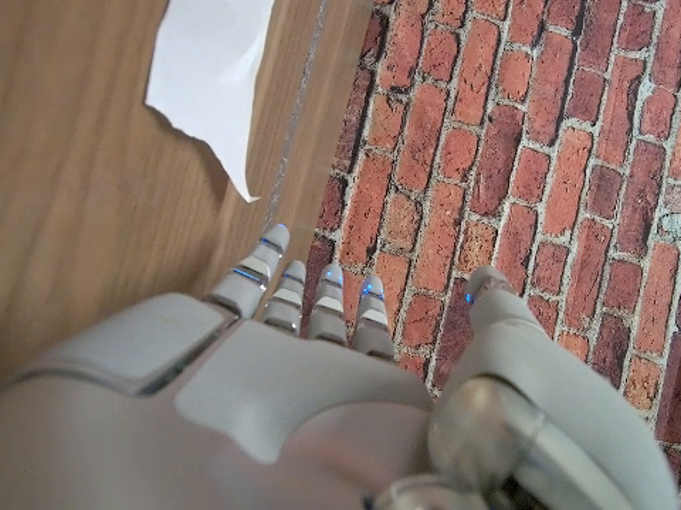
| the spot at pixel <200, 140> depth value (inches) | 6.5 |
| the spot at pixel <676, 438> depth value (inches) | 19.4 |
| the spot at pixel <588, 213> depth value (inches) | 20.6 |
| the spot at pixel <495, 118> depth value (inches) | 21.3 |
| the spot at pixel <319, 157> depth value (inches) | 17.4 |
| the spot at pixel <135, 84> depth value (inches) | 4.7 |
